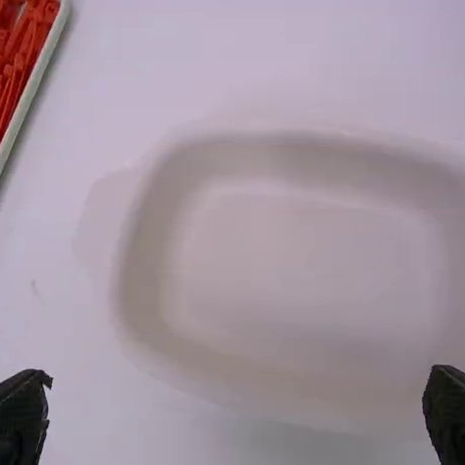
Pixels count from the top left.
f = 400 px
fingertip advance needed to reach the shallow white dish at (302, 269) (cm) = 12.9
the shallow white dish at (302, 269) left-right relation to gripper = right
